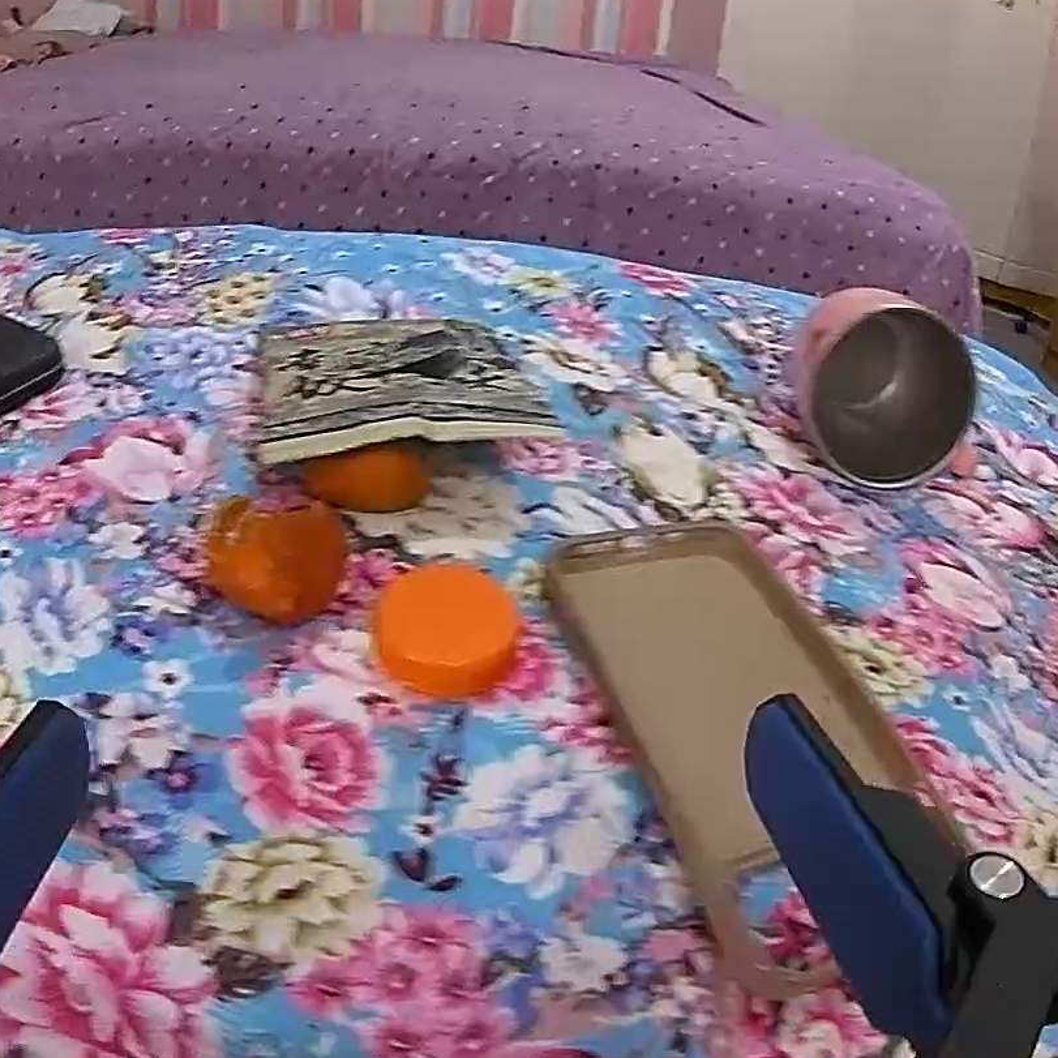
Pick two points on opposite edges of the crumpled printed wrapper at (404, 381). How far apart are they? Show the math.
Physical size ≈ 9.2 cm
Opposite edges: (260, 399), (518, 367)
Apparent size = √((518 − 260)² + (399 − 367)²) = 260 px
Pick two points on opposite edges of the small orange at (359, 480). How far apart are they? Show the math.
Physical size ≈ 4.2 cm
Opposite edges: (301, 485), (430, 475)
Apparent size = √((430 − 301)² + (485 − 475)²) = 129 px
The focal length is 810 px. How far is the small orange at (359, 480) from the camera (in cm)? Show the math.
Depth = focal length × physical size ÷ apparent size = 810 × 4.2 ÷ 129 = 26.4 cm
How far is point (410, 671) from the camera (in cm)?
20.2
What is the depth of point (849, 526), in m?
0.27
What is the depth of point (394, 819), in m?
0.17
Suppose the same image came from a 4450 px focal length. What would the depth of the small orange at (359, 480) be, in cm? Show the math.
Depth = focal length × physical size ÷ apparent size = 4450 × 4.2 ÷ 129 = 144.9 cm
